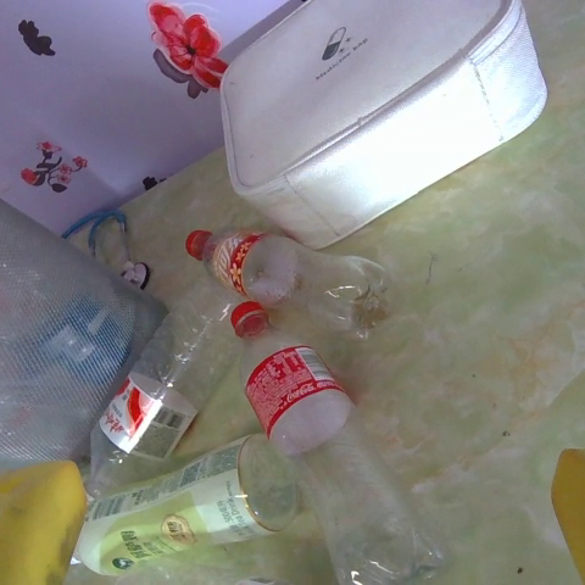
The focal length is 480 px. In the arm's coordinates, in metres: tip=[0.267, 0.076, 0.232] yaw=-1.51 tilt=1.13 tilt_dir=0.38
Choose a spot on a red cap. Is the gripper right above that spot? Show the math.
Red cap: pixel (249, 316)
Going straight down, the gripper lands at: (552, 559)
Offset right in the picture ≈ -0.175 m
Offset up in the picture ≈ 0.186 m
Picture right, in the arm's axes = (cos(yaw), sin(yaw)) = (cos(-1.51), sin(-1.51)) = (0.061, -0.998)
Picture up, in the arm's axes = (-sin(yaw), cos(yaw)) = (0.998, 0.061)
Move = offset right × picture right + offset up × picture up = -0.175 × (0.061, -0.998) + 0.186 × (0.998, 0.061) = (0.175, 0.186) m
New position = tip + move = (0.267, 0.076) + (0.175, 0.186) = (0.442, 0.262) m
Distance to move = √(0.175² + 0.186²) = 0.255 m
Lined up (within 0.02 m)? 0.255 ≥ 0.02, so no
